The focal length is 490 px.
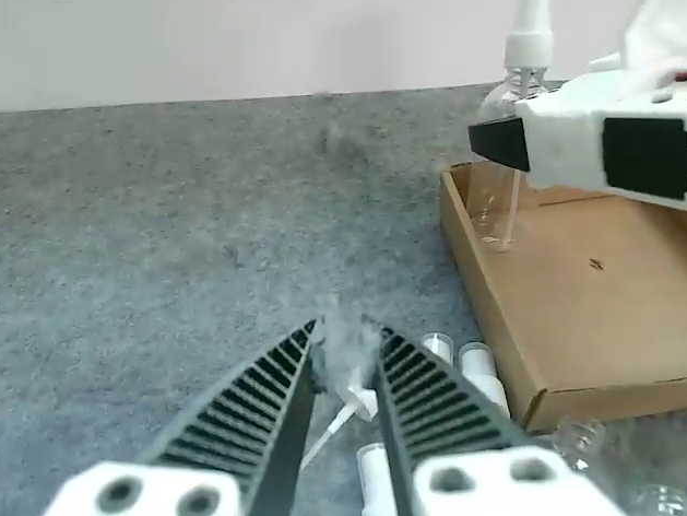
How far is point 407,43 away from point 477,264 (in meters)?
0.25

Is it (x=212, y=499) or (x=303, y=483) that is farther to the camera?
(x=303, y=483)

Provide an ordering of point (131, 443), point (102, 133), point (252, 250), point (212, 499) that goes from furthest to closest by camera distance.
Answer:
1. point (102, 133)
2. point (252, 250)
3. point (131, 443)
4. point (212, 499)

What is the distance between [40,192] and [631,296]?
1.350ft

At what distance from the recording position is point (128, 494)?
0.244 feet

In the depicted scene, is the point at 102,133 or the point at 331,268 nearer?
the point at 331,268

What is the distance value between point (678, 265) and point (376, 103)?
262 mm

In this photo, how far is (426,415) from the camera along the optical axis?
0.307 feet

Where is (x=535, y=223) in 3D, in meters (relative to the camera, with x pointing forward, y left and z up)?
(0.323, -0.126, 0.022)

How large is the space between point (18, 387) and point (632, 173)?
0.31 meters

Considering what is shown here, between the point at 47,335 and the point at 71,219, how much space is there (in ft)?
0.33

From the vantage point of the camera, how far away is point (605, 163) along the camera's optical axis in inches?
7.19

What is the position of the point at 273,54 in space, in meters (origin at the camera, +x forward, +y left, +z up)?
(0.429, 0.061, 0.176)

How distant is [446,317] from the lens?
0.28m

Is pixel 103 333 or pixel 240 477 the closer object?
pixel 240 477

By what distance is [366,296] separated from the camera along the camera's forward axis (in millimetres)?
294

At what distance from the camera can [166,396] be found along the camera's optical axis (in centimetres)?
26.0

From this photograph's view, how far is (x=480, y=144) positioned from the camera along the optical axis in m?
0.24

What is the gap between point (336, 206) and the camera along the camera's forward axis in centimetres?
34.9

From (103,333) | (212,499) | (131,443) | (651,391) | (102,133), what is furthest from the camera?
(102,133)

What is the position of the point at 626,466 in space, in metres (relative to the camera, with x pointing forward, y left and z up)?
(0.222, -0.127, -0.093)

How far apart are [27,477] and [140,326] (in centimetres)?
9.0

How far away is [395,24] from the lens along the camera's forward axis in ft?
1.35
